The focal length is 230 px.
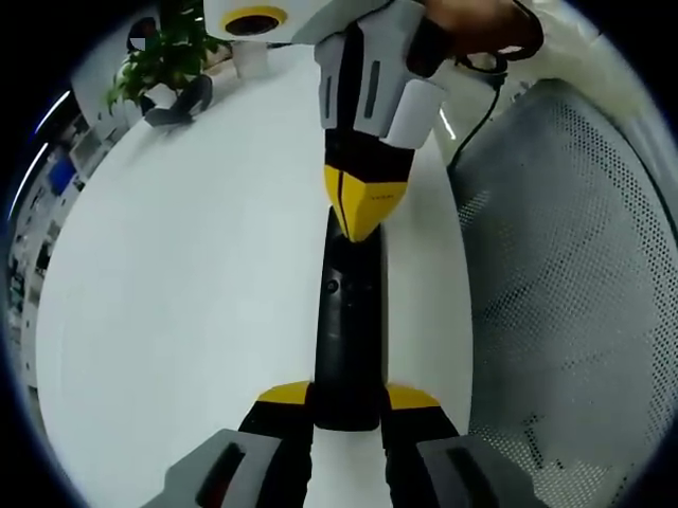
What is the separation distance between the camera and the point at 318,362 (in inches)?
4.75

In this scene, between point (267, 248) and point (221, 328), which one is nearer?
point (221, 328)

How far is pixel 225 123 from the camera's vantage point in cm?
25.8

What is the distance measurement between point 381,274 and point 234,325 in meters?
0.106

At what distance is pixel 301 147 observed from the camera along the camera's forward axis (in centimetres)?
21.1

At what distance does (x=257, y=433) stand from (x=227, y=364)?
0.269 ft

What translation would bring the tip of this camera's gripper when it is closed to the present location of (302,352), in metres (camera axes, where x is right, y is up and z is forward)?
(-0.027, -0.001, 0.006)

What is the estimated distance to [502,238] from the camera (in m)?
0.143

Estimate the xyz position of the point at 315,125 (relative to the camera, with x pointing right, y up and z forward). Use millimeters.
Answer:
(-43, 178, 231)

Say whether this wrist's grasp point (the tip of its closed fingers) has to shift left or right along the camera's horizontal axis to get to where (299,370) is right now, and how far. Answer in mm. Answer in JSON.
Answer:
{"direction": "left", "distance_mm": 28}

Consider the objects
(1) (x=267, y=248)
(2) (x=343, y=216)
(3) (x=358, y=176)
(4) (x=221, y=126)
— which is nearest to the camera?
(3) (x=358, y=176)

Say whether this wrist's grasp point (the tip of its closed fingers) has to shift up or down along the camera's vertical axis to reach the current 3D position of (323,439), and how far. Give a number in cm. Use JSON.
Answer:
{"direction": "down", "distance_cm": 5.2}

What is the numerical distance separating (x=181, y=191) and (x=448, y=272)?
0.941ft

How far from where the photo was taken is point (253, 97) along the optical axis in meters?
0.296

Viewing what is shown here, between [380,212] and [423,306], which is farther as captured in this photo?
[423,306]

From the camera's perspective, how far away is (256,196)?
0.183 meters

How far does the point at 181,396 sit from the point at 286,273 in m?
0.130

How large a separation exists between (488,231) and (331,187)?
0.425ft

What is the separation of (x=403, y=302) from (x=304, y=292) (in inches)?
2.53

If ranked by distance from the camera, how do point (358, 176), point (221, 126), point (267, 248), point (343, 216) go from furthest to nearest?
point (221, 126) → point (267, 248) → point (343, 216) → point (358, 176)

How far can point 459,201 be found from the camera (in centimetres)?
19.1

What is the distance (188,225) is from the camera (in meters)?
0.173

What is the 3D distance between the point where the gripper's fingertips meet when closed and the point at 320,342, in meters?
0.017

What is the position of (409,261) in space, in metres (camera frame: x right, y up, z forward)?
(0.041, 0.006, 0.150)

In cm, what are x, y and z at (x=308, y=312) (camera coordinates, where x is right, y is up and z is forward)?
(-2.6, -2.7, 14.1)

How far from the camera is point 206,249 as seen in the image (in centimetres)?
16.2

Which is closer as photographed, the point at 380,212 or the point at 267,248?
the point at 380,212
